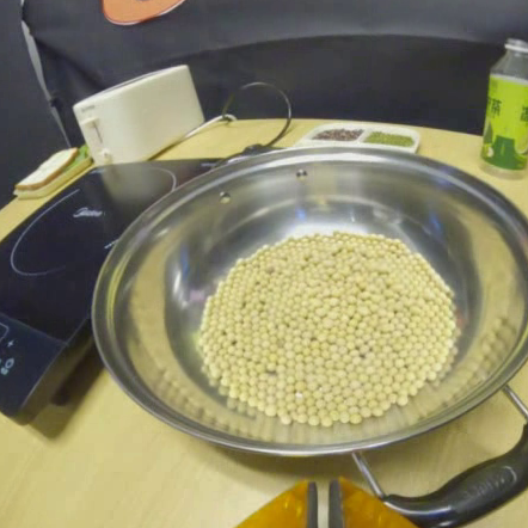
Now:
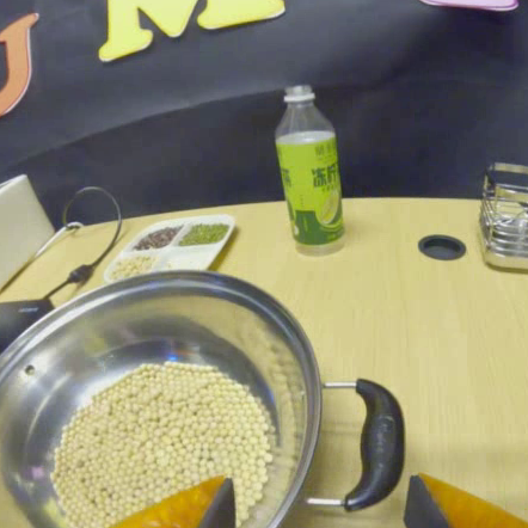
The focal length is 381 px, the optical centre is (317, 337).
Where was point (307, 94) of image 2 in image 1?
[525, 48]
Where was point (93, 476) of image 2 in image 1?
[300, 324]
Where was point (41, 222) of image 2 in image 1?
[194, 109]
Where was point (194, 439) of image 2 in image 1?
[419, 301]
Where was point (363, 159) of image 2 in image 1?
out of view
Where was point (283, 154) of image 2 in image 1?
[498, 87]
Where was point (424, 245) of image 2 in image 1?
out of view
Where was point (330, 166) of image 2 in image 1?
out of view
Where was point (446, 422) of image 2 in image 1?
out of view
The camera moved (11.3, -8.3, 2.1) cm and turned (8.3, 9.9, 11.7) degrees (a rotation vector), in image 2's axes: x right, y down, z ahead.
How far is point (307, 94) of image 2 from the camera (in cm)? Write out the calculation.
Same point in image 1: (525, 48)
Lens distortion: too large to triangulate
Depth ≈ 30.3 cm
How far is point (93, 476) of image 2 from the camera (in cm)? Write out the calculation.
Same point in image 1: (300, 324)
Lens distortion: too large to triangulate
Depth ≈ 23.2 cm
